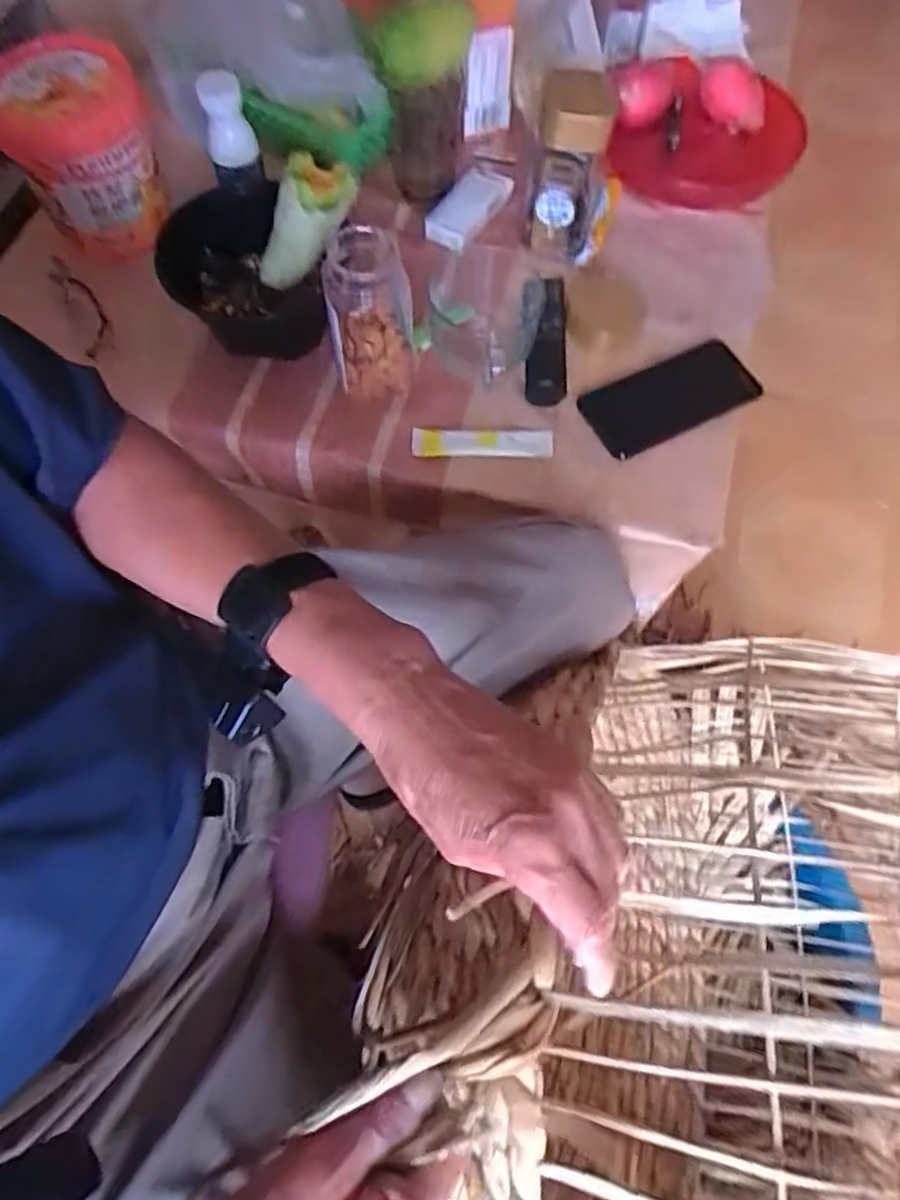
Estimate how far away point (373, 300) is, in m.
0.54
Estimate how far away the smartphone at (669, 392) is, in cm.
62.9
